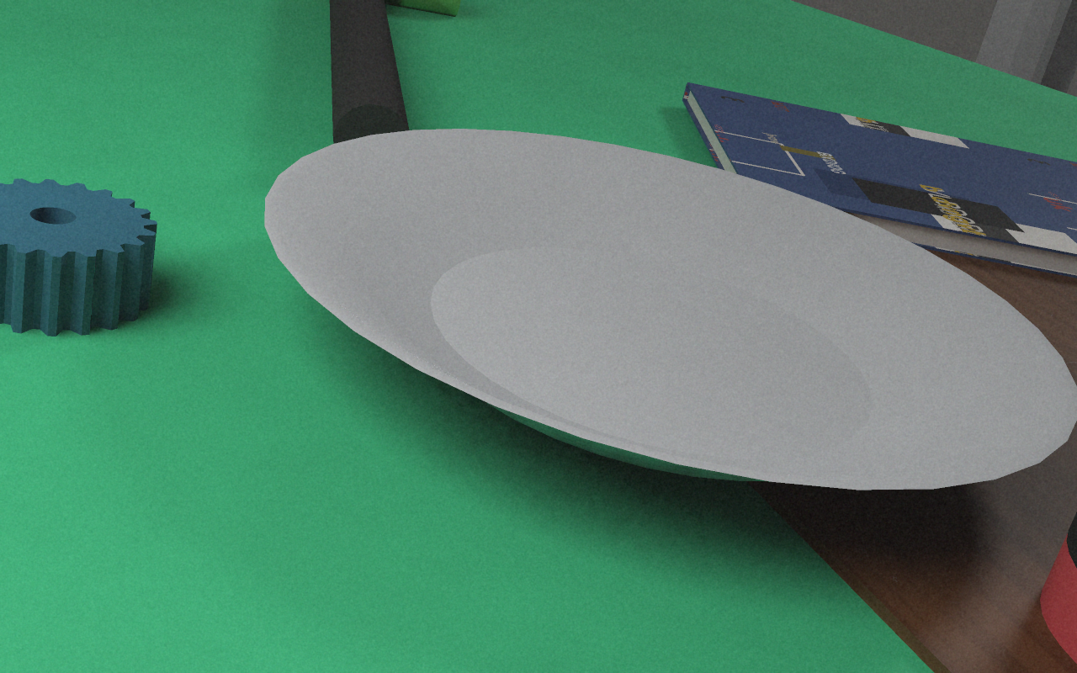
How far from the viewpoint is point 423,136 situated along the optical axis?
1.288 feet

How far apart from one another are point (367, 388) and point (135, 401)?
52mm

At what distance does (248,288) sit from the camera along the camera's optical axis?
33.6cm

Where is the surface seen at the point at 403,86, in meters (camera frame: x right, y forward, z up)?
(-0.055, 0.541, 0.103)

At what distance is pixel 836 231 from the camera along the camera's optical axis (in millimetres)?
406

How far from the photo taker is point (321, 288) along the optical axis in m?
0.28

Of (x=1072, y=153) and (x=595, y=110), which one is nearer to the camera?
(x=595, y=110)

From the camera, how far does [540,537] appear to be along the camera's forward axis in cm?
26.1

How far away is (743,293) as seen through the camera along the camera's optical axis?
0.39m

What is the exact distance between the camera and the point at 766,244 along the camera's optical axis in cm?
40.5

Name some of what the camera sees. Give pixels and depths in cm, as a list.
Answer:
- gear (71,257): 28.8 cm

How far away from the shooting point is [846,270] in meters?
0.39

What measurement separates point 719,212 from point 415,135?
99mm

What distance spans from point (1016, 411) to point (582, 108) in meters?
0.30

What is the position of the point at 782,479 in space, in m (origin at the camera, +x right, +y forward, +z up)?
(0.045, 0.245, -0.027)

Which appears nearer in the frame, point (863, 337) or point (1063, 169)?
point (863, 337)

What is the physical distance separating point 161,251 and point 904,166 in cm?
32.9

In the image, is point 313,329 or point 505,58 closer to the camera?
point 313,329
